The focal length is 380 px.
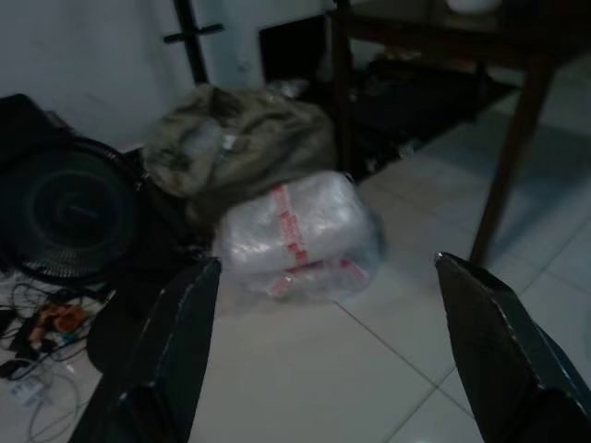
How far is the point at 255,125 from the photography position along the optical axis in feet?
3.51

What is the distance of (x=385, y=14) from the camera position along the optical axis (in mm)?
971

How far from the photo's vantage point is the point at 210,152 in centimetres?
97.8

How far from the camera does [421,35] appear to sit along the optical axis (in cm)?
89.0

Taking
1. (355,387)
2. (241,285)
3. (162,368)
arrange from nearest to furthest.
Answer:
(162,368)
(355,387)
(241,285)

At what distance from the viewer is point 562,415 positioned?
0.208 ft

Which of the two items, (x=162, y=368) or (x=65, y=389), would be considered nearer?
(x=162, y=368)

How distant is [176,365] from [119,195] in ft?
2.79

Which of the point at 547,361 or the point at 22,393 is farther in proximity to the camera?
the point at 22,393

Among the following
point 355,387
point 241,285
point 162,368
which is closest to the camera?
point 162,368

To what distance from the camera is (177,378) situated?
73 millimetres

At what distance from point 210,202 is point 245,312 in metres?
0.33

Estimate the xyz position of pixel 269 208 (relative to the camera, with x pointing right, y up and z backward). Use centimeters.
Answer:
(-8.0, 3.6, -103.8)

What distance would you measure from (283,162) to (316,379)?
579mm

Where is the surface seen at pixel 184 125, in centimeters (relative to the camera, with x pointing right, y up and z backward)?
(-32.7, 27.3, -107.7)

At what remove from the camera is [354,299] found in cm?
107.4

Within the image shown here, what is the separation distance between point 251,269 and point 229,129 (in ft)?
1.33

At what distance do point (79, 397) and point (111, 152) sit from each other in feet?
1.93

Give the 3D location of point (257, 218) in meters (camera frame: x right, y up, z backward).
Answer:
(-0.112, 0.008, -1.024)

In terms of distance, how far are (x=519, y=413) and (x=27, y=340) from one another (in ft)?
4.05

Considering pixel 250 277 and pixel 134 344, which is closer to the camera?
pixel 134 344

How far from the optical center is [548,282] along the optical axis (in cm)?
106.4

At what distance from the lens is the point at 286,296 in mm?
1067
